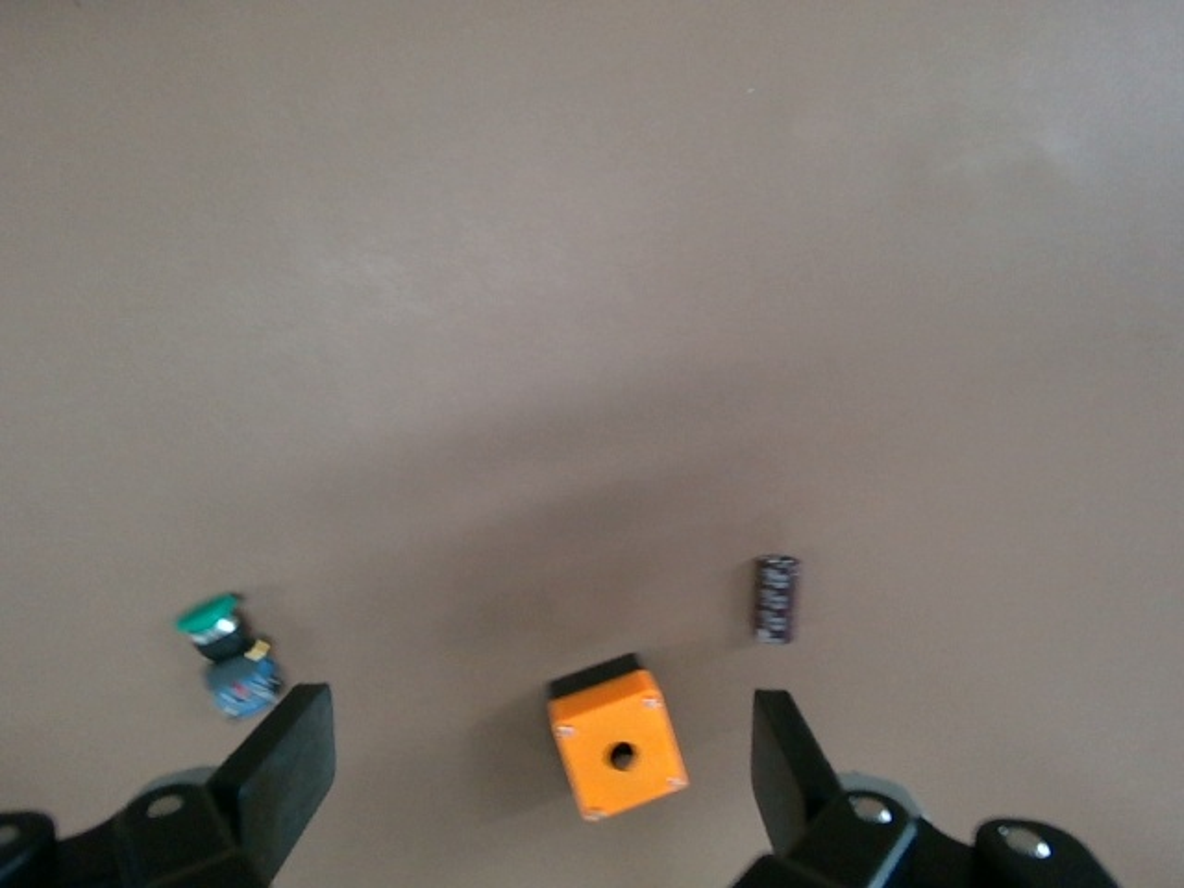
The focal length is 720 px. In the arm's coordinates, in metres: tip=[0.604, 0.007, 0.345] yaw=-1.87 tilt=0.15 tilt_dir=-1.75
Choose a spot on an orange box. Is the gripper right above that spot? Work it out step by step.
Orange box: at (611, 720)
Where the gripper would land: (504, 484)
Gap right in the picture ~ 0.066 m
Gap up in the picture ~ -0.156 m
Picture right, in the arm's axes = (cos(yaw), sin(yaw)) = (cos(-1.87), sin(-1.87)) = (-0.295, -0.956)
Picture up, in the arm's axes = (-sin(yaw), cos(yaw)) = (0.956, -0.295)
Move = gap right * picture right + gap up * picture up = 0.066 * (-0.295, -0.956) + (-0.156) * (0.956, -0.295) = (-0.169, -0.017) m
Target = tip + move = (0.604, 0.007) + (-0.169, -0.017) = (0.435, -0.010) m
Length of the move = sqrt((-0.169)**2 + (-0.017)**2) = 0.170 m
Lined up (within 0.02 m)? 0.170 >= 0.02, so no
